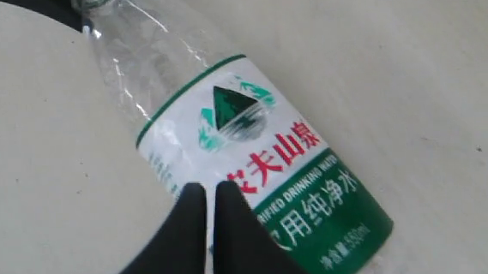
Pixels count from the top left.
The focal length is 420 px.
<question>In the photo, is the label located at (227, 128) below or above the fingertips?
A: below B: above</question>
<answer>B</answer>
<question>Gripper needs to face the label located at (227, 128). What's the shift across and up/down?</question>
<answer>right by 0.007m, up by 0.003m</answer>
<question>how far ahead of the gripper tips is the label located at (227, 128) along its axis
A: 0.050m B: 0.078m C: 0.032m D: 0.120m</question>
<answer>A</answer>
